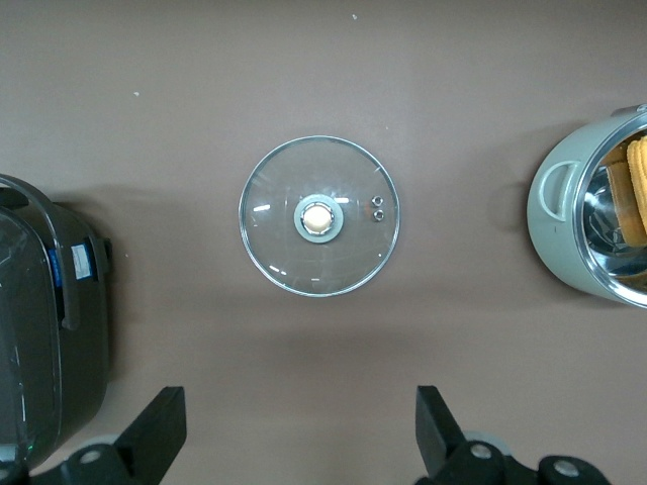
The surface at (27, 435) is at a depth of 461 millimeters.
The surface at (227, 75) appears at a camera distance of 574 millimeters.
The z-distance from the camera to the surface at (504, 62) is 556 millimeters.
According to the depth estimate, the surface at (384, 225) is 586 millimeters from the camera.
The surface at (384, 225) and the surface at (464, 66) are 255 millimeters apart.
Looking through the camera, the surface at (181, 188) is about 593 millimeters away.
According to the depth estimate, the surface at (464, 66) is 559 millimeters from the camera.
